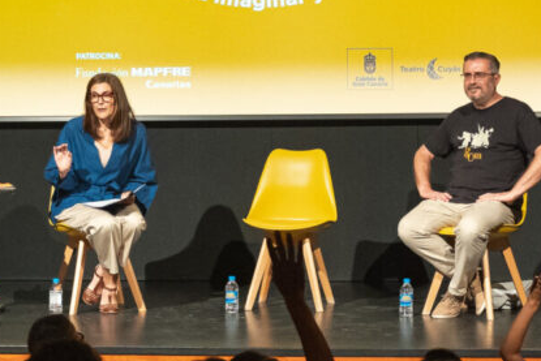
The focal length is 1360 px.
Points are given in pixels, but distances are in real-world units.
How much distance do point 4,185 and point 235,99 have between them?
4.72 feet

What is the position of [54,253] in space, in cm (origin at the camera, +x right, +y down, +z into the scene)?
(-117, 39, 729)

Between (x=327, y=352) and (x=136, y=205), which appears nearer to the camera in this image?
(x=327, y=352)

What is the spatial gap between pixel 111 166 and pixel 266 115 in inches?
42.1

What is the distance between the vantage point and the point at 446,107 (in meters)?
7.04

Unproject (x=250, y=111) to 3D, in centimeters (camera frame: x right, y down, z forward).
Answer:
(-10, -36, 712)

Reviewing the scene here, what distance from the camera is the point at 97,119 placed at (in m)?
6.40

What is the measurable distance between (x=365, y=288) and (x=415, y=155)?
0.74 meters

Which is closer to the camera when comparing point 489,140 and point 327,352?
point 327,352

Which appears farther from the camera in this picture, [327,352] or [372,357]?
[372,357]

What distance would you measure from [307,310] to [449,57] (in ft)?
16.3

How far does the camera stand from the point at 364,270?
7236mm

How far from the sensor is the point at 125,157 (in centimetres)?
640

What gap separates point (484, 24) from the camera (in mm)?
6994

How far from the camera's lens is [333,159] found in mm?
7189

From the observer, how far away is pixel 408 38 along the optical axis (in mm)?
7039

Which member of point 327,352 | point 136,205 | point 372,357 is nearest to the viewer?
point 327,352

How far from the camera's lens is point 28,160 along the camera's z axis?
7.23 metres

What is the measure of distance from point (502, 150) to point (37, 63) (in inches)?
97.2

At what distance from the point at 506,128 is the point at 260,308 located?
143cm

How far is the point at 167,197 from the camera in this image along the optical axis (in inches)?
286

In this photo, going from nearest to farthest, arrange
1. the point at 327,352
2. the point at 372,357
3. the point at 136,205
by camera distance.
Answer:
1. the point at 327,352
2. the point at 372,357
3. the point at 136,205

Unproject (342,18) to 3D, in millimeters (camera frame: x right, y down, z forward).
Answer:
(372, -841, 7052)
